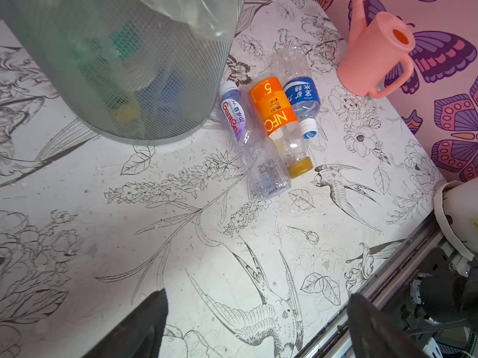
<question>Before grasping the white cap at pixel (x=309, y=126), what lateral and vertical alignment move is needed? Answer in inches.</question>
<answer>3.4 in right and 0.4 in up.</answer>
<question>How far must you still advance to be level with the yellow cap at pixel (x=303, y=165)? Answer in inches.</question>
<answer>Around 9.5 in forward.</answer>
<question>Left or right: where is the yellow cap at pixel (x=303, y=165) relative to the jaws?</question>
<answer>The yellow cap at pixel (x=303, y=165)? right.</answer>
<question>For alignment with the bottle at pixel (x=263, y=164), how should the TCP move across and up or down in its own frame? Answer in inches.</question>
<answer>Aligning the claw with the bottle at pixel (x=263, y=164) in gripper coordinates takes 0.3 in right and 1.1 in down.</answer>
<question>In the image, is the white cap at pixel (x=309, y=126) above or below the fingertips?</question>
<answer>In the image, the white cap at pixel (x=309, y=126) is above the fingertips.</answer>
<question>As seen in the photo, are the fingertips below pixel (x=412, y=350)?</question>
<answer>No.</answer>
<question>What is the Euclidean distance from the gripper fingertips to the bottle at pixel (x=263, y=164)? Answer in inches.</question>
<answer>The gap is 9.2 in.</answer>
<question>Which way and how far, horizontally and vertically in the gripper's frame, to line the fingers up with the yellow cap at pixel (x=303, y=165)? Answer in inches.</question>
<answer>In the tool frame, pointing the fingers straight at the yellow cap at pixel (x=303, y=165) calls for a shift of 2.7 in right and 1.4 in down.</answer>
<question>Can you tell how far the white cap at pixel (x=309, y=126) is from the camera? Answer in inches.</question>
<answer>The camera is 14.0 in from the white cap at pixel (x=309, y=126).</answer>
